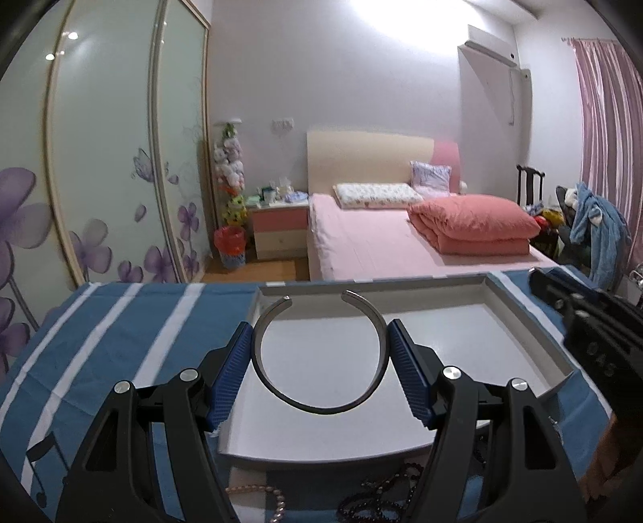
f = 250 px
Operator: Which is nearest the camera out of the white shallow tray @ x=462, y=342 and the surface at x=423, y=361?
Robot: That's the surface at x=423, y=361.
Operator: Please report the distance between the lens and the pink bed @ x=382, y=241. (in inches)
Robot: Its depth is about 49.5 in.
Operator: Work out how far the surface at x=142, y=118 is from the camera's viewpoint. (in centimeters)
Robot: 91.6 cm from the camera.
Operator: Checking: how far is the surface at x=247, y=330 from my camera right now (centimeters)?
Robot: That's 10.6 cm.
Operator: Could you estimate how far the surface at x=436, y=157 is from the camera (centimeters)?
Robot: Roughly 200.7 cm from the viewpoint.
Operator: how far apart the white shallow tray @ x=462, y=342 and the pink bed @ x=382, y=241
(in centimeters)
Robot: It's about 104.6 cm.
